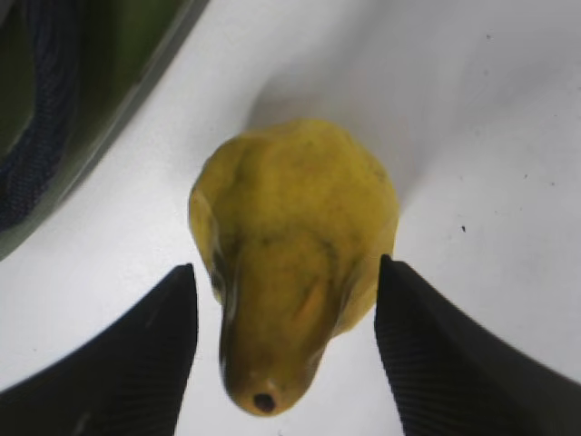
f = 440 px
Find the depth of the surface at (95,372).
1: 7.1 cm
2: 14.9 cm
1: 7.1 cm
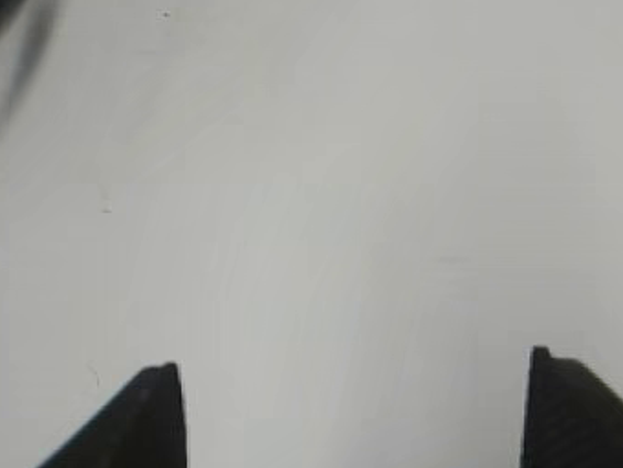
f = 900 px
Find the depth of the surface at (484,184).
1: 39.7 cm
2: 7.1 cm
3: 22.4 cm
4: 12.6 cm
1: 39.7 cm
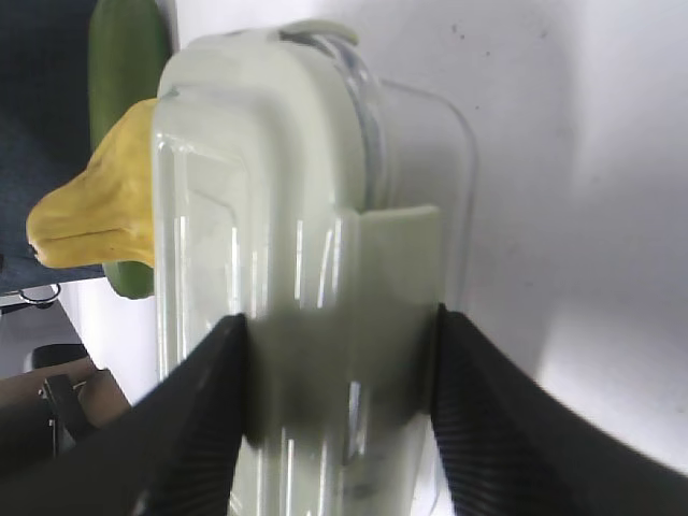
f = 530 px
Find the depth of the surface at (589,73).
1: 1.1 cm
2: 5.2 cm
3: 11.2 cm
4: 2.4 cm
3: 11.2 cm
